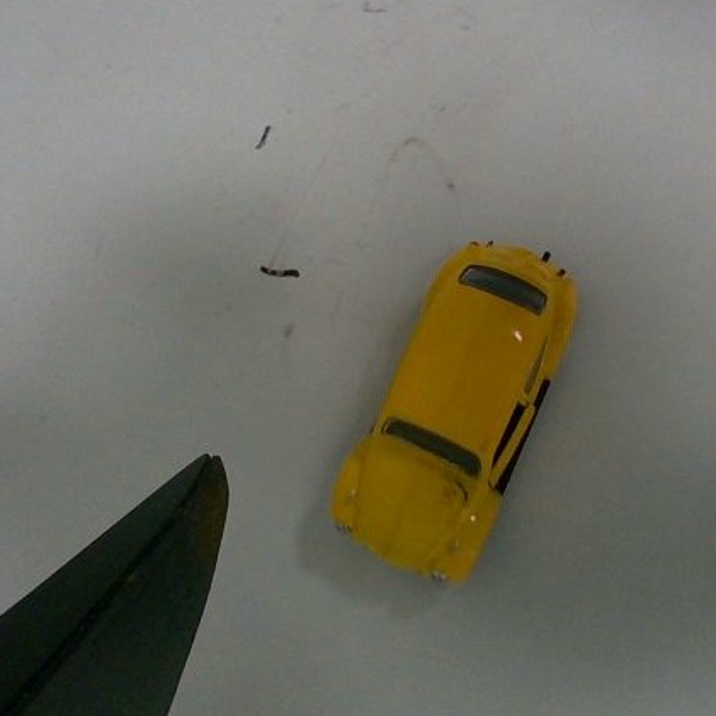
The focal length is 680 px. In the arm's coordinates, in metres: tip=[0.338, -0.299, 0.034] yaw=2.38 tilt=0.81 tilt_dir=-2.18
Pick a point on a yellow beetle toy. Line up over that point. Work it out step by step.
Yellow beetle toy: pixel (461, 407)
Where the gripper would land: (501, 482)
Offset right in the picture ~ -0.010 m
Offset up in the picture ~ 0.018 m
Picture right, in the arm's axes = (cos(yaw), sin(yaw)) = (cos(2.38), sin(2.38)) = (-0.724, 0.690)
Picture up, in the arm's axes = (-sin(yaw), cos(yaw)) = (-0.690, -0.724)
Move = offset right * picture right + offset up * picture up = -0.010 * (-0.724, 0.690) + 0.018 * (-0.690, -0.724) = (-0.005, -0.020) m
Target = tip + move = (0.338, -0.299) + (-0.005, -0.020) = (0.333, -0.319) m
Distance to move = sqrt((-0.005)**2 + (-0.020)**2) = 0.021 m
Lined up before the move (within 0.02 m)? 0.021 >= 0.02, so no
